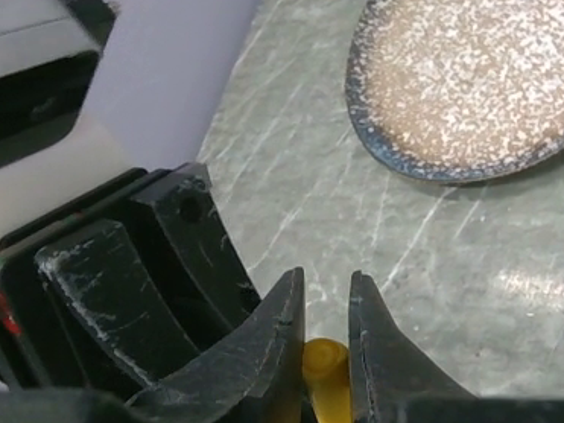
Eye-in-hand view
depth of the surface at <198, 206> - 17.9 centimetres
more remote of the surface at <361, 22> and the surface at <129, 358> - the surface at <361, 22>
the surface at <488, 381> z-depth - 36.1 centimetres
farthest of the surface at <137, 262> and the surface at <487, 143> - the surface at <487, 143>
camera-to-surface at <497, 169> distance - 38.6 centimetres
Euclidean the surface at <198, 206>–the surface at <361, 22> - 41.2 centimetres
